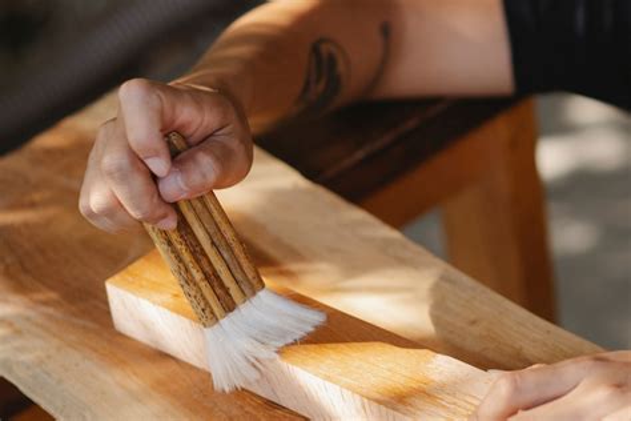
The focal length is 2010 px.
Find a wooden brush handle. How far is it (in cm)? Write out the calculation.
Position in the image: (207, 253)
Opposite edges: (167, 135), (228, 312)
Apparent size = √((228 − 167)² + (312 − 135)²) = 187 px
Physical size ≈ 10.7 cm
Distance = focal length × physical size ÷ apparent size = 2010 × 10.7 ÷ 187 = 115.0 cm
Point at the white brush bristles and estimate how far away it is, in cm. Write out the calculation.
Position in the image: (254, 337)
Opposite edges: (210, 369), (300, 304)
Apparent size = √((300 − 210)² + (369 − 304)²) = 111 px
Physical size ≈ 6.3 cm
Distance = focal length × physical size ÷ apparent size = 2010 × 6.3 ÷ 111 = 114.1 cm
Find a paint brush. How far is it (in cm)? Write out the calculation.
Position in the image: (228, 289)
Opposite edges: (167, 137), (262, 367)
Apparent size = √((262 − 167)² + (367 − 137)²) = 249 px
Physical size ≈ 14.2 cm
Distance = focal length × physical size ÷ apparent size = 2010 × 14.2 ÷ 249 = 114.6 cm
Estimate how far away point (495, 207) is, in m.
1.64
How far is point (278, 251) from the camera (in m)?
1.26
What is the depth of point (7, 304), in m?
1.25
